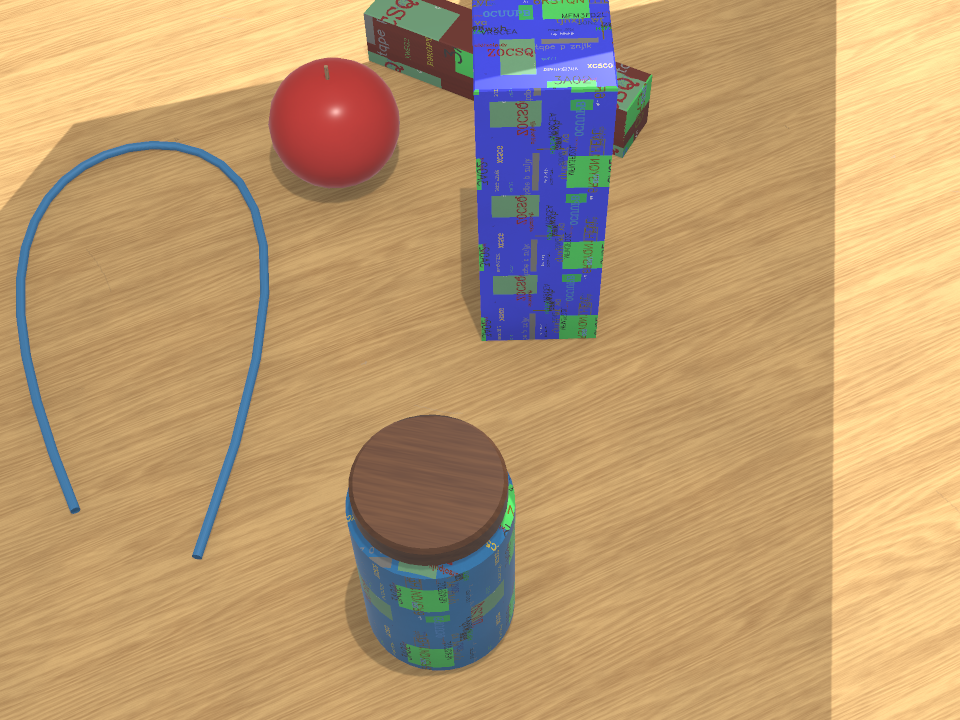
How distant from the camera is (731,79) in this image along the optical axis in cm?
92.8

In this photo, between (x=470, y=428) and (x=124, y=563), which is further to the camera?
(x=124, y=563)

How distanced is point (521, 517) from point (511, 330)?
0.397ft

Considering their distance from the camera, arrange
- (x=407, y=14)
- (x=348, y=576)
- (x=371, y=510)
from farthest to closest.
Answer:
(x=407, y=14) → (x=348, y=576) → (x=371, y=510)

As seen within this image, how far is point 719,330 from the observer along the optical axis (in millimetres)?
805

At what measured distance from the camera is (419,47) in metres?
0.907

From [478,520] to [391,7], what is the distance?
1.501ft

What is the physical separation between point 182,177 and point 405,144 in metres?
0.151

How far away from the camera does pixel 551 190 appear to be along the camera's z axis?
2.274ft

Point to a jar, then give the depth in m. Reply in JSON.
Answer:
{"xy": [434, 540], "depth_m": 0.579}

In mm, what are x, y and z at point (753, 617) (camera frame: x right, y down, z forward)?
(144, 136, 698)

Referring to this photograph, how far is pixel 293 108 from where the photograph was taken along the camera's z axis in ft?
2.697

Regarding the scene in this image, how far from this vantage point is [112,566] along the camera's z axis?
2.371ft

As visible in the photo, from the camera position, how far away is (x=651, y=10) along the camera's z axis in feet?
3.185

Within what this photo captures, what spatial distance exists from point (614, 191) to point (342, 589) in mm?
326

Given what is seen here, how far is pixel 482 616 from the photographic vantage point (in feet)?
2.105

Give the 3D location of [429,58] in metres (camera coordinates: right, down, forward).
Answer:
(-0.035, -0.207, 0.910)

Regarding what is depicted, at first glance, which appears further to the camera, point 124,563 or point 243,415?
point 243,415
